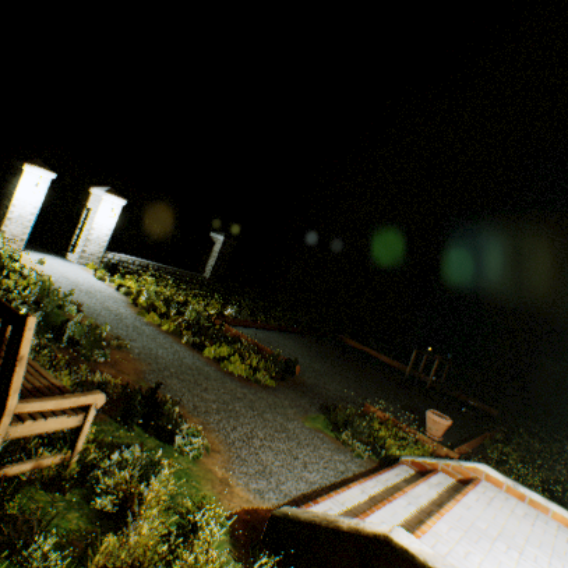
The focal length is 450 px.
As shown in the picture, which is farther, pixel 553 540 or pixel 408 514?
pixel 553 540

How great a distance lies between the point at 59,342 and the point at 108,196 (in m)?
7.57

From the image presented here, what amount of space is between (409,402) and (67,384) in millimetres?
8724

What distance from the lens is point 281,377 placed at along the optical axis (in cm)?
970

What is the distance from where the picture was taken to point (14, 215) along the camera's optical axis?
11455 millimetres

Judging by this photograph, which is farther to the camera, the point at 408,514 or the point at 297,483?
the point at 297,483

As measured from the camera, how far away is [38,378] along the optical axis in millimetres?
4231

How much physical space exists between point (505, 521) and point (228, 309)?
9.92m

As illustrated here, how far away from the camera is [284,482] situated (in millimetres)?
5531

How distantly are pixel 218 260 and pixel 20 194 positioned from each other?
316 inches

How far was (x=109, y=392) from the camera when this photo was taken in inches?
230

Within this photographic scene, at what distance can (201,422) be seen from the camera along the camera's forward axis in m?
6.12

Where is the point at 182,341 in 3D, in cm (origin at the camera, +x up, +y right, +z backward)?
(-118, -220, -967)

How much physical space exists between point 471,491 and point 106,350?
5300 millimetres

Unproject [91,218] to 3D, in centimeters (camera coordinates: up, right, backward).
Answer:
(203, -592, -1334)

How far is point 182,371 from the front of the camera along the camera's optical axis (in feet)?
25.1

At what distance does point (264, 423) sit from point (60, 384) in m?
3.36

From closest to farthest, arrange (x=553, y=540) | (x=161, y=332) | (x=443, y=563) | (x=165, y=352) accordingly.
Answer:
(x=443, y=563), (x=553, y=540), (x=165, y=352), (x=161, y=332)

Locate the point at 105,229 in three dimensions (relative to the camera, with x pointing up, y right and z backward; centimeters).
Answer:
(173, -560, -1365)

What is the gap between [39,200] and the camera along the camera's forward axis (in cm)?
1180

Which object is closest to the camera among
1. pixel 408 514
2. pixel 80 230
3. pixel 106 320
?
pixel 408 514

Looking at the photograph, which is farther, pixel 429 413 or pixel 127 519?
pixel 429 413

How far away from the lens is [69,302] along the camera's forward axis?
8.37 metres
